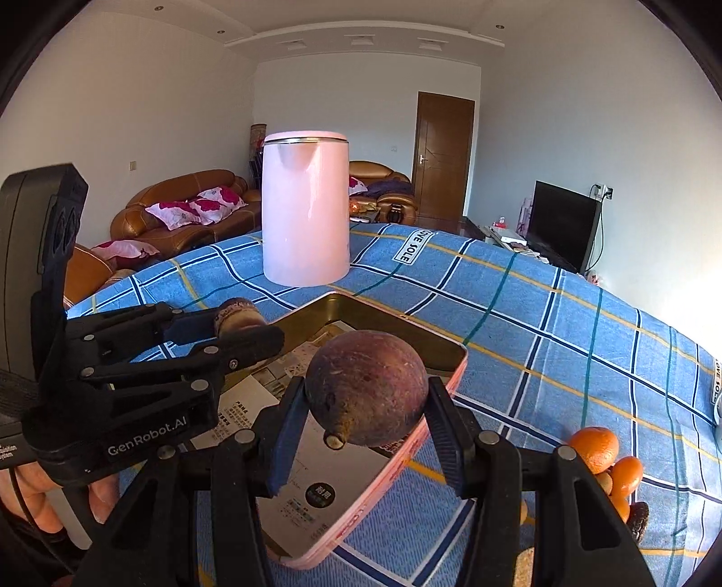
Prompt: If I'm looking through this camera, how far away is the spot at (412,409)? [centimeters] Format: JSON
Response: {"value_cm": 9.5}

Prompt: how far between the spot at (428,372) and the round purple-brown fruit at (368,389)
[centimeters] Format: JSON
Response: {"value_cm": 16.7}

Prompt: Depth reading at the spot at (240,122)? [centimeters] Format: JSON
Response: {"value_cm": 314.9}

